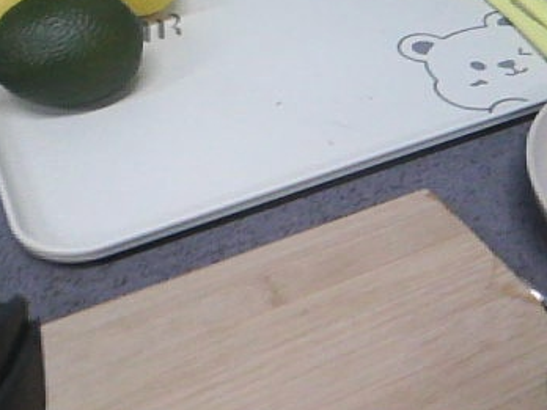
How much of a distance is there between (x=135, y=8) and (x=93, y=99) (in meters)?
0.091

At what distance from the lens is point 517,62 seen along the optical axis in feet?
1.565

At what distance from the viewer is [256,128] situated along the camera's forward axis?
0.431m

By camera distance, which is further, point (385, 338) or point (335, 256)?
point (335, 256)

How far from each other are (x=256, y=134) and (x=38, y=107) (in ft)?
0.423

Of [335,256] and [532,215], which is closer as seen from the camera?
[335,256]

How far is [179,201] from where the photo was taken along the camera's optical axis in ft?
1.266

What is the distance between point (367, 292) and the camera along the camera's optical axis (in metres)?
0.324

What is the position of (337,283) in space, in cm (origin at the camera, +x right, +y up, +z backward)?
(2.7, -3.3, -32.8)

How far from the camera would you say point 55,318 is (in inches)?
13.30

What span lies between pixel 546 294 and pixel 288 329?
12.0cm

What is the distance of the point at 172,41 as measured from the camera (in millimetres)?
500

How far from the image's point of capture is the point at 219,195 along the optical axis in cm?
38.9

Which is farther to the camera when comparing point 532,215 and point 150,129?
point 150,129

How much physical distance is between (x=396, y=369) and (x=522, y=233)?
11.5cm

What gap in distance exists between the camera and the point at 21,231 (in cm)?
35.6

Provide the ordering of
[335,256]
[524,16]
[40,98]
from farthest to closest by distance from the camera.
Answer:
[524,16]
[40,98]
[335,256]

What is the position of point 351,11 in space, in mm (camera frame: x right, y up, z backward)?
(54, 134, -527)

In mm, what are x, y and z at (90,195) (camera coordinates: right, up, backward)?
(-92, 5, -391)

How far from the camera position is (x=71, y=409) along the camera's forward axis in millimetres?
288

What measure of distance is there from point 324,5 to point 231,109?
138 millimetres

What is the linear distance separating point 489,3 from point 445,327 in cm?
30.2

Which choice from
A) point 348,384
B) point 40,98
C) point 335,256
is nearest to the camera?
point 348,384
